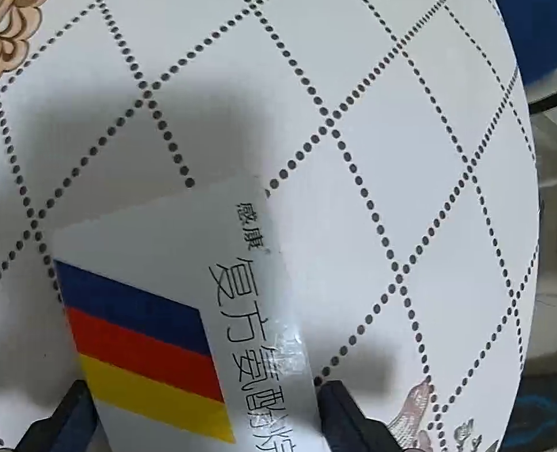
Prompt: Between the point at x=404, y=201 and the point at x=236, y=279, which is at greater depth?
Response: point at x=404, y=201

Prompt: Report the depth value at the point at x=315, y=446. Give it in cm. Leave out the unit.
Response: 9

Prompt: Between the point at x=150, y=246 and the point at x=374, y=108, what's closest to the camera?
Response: point at x=150, y=246

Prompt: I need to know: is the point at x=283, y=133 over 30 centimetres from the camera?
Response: No.

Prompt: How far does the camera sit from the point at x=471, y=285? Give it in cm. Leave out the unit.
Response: 14

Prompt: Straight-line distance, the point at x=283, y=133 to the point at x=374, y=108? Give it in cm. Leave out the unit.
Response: 4

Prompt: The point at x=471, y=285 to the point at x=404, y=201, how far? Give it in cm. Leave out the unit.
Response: 5

